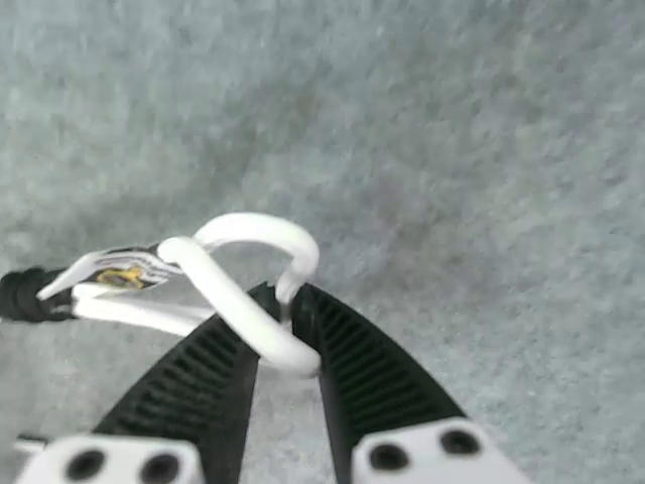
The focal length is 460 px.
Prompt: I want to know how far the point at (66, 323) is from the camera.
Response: approx. 177 millimeters

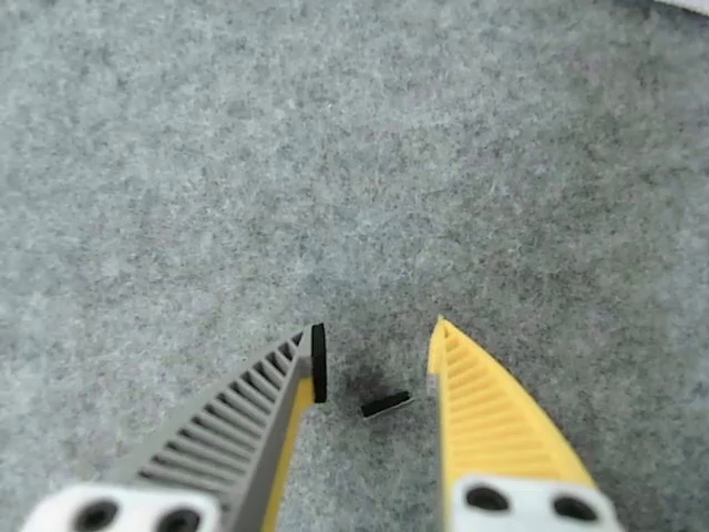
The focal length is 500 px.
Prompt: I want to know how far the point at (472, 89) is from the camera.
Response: approx. 139 millimeters

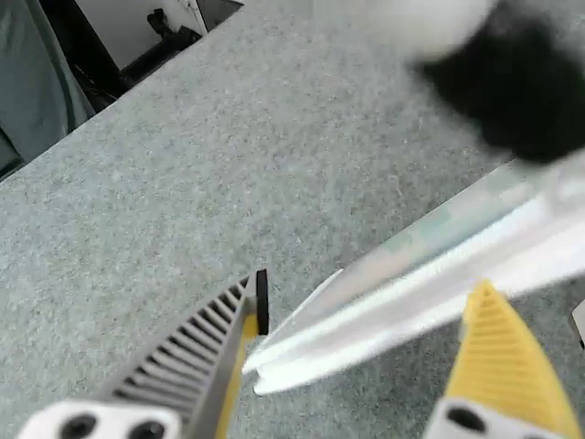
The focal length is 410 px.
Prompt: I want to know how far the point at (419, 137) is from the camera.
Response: approx. 370 millimeters

